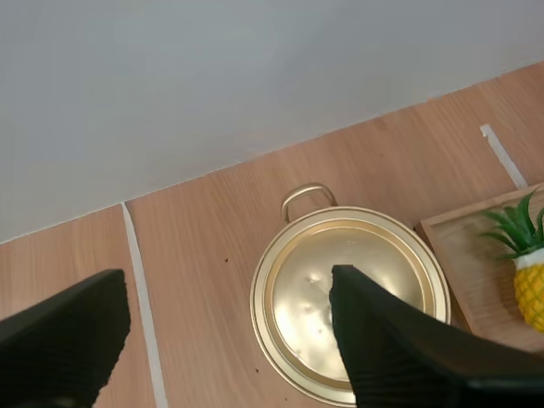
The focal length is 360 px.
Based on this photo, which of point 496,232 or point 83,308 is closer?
point 83,308

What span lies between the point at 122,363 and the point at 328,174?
12.58 inches

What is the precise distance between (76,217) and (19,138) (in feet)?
0.579

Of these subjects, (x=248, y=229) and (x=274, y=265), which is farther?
(x=248, y=229)

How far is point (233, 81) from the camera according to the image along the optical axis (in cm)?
32.9

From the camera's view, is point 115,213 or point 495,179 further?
point 115,213

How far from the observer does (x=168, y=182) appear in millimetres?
457

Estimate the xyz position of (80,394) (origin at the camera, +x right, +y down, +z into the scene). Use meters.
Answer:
(-0.048, 0.048, 0.089)

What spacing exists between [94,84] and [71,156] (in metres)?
0.102

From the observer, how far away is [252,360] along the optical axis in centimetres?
37.6

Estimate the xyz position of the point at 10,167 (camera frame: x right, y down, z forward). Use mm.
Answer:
(-249, -35, 339)

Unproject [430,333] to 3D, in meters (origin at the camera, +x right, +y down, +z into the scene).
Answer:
(0.031, 0.025, 0.070)

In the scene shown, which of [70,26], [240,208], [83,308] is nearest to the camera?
[83,308]

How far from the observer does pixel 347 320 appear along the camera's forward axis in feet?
0.344

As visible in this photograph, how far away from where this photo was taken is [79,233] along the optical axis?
0.456 m

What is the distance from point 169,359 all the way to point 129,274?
0.111 m

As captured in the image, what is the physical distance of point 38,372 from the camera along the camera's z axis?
0.245ft

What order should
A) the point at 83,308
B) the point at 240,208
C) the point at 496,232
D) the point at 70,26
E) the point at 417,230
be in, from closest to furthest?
the point at 83,308 < the point at 70,26 < the point at 496,232 < the point at 417,230 < the point at 240,208

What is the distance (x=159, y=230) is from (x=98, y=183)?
0.293ft

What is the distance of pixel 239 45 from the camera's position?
0.293 meters

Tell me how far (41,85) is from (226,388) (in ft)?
1.062

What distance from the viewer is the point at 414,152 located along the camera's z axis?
1.437 ft

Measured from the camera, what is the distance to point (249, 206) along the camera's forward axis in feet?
1.444
